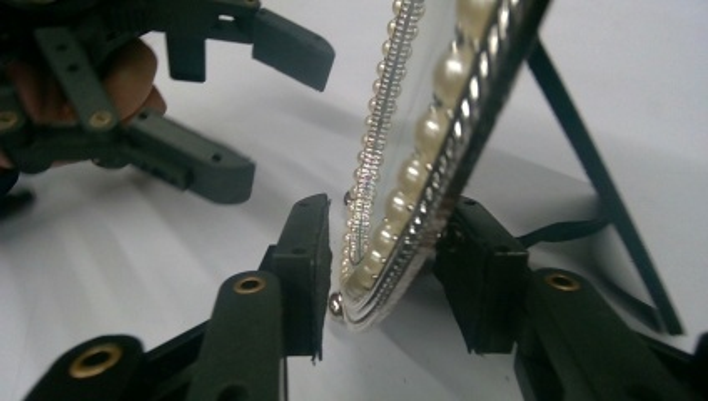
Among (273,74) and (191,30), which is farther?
(273,74)

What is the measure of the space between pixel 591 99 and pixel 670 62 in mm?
58

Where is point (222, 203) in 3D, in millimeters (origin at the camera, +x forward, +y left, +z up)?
(124, 44, 0)

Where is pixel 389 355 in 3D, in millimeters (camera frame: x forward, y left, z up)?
(135, -14, -57)

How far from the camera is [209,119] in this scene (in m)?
0.27

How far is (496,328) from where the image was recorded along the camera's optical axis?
0.243ft

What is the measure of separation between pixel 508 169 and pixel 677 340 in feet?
0.32

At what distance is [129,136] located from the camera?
11.3 cm

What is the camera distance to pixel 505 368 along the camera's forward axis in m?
0.12

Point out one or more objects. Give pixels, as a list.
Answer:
- back strut [576, 127]

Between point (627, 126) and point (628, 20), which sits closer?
point (627, 126)

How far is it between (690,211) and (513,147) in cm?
7.7

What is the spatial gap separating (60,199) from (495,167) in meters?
0.27

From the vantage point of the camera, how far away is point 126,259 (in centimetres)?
19.2

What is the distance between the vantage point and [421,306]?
0.475ft

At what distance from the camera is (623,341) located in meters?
0.05

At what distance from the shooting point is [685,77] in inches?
7.98

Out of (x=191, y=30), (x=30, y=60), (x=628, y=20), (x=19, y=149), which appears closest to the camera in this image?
(x=19, y=149)
